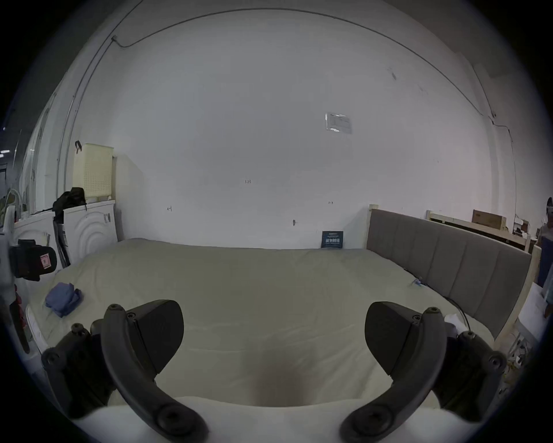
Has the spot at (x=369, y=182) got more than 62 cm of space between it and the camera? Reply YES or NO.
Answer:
YES
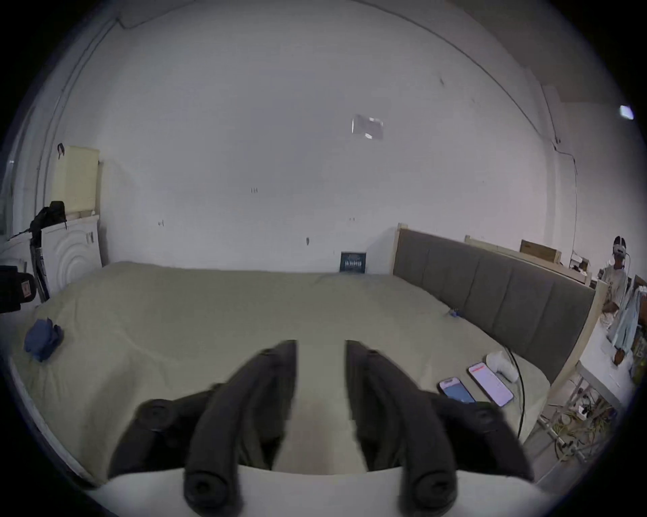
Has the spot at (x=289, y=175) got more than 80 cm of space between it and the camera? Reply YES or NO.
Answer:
YES
